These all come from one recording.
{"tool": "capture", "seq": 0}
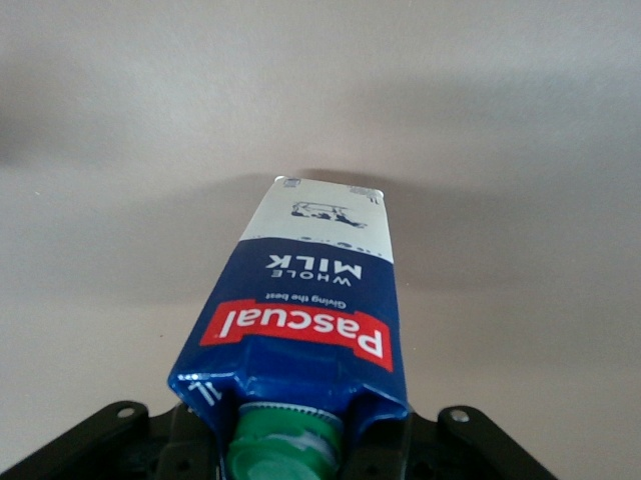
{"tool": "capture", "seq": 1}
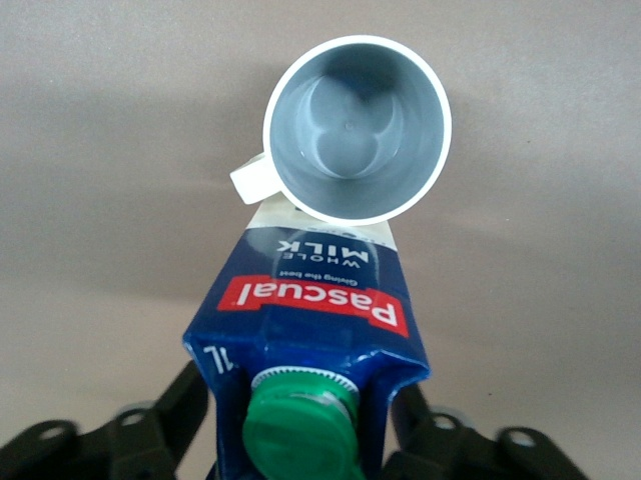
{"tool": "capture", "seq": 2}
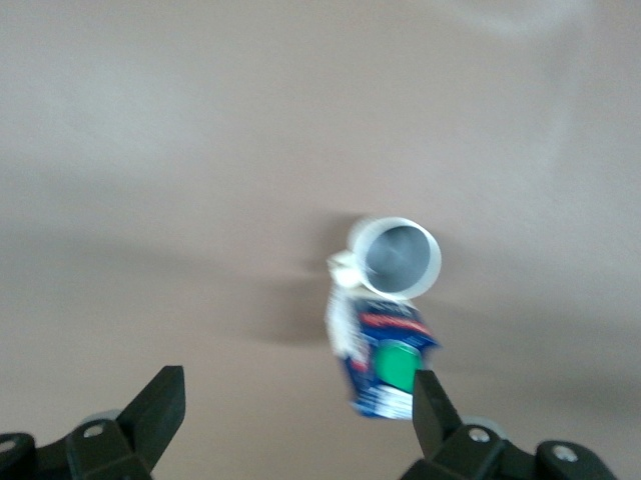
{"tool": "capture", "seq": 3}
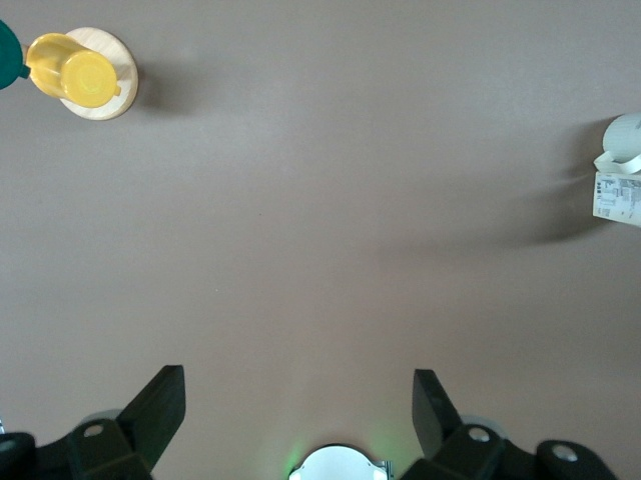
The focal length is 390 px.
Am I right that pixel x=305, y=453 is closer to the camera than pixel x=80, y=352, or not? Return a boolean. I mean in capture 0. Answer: True
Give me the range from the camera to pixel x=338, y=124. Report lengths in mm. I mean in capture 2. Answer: Estimated at 469 mm.
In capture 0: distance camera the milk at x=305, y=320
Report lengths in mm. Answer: Roughly 125 mm from the viewpoint.
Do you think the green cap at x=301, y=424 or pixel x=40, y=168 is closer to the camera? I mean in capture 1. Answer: Pretty sure it's the green cap at x=301, y=424.
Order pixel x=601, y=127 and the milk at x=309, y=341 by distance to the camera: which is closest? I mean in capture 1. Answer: The milk at x=309, y=341 is nearer.
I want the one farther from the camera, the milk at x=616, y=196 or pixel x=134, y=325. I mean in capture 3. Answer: Pixel x=134, y=325 is more distant.
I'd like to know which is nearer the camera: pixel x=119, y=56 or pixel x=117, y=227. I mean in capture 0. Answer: Pixel x=119, y=56, I think.
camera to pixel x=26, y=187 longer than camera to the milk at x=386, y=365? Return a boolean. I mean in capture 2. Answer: True
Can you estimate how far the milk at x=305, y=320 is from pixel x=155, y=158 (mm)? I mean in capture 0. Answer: roughly 240 mm
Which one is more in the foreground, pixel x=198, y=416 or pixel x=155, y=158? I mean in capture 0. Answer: The nearer one is pixel x=198, y=416.
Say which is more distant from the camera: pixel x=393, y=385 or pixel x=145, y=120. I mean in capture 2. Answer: Pixel x=145, y=120 is the more distant one.
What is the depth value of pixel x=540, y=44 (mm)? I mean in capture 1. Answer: Estimated at 240 mm.
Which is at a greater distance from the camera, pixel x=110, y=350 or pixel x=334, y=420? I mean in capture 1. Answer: Pixel x=110, y=350 is deeper.
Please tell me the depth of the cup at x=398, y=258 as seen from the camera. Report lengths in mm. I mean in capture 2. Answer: Looks like 500 mm.
